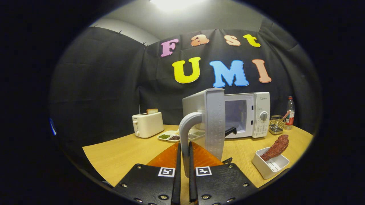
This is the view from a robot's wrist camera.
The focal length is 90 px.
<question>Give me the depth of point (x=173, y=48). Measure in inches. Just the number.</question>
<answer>37.0</answer>
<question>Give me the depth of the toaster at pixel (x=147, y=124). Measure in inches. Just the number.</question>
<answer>20.7</answer>
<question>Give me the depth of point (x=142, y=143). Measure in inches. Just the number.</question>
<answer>16.7</answer>
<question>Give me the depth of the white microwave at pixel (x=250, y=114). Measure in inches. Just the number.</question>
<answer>12.5</answer>
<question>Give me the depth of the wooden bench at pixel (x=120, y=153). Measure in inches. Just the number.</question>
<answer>11.6</answer>
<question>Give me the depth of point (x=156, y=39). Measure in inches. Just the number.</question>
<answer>71.1</answer>
